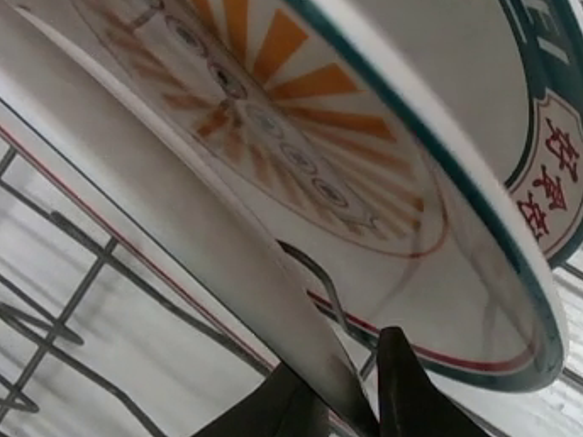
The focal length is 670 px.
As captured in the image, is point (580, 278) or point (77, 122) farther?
point (580, 278)

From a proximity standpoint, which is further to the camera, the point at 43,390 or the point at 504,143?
the point at 43,390

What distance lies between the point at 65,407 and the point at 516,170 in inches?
8.41

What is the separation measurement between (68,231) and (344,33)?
24.6 centimetres

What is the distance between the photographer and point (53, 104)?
94 millimetres

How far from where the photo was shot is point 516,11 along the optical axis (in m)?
0.119

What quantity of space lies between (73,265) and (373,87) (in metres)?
0.243

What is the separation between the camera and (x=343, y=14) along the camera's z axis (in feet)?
0.239

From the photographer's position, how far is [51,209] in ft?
0.993

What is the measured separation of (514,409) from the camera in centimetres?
23.4

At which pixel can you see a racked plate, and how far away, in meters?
(121, 185), 0.096 meters

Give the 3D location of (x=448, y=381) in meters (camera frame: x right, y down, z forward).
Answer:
(0.058, 0.061, 0.240)

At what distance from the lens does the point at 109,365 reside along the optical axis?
0.282 m

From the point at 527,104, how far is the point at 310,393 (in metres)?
0.076

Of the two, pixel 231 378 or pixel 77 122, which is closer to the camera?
pixel 77 122

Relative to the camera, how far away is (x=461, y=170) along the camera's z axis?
7.9 centimetres

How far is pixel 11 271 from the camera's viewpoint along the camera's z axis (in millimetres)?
302

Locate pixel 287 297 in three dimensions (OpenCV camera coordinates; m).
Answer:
(0.000, 0.013, 0.110)
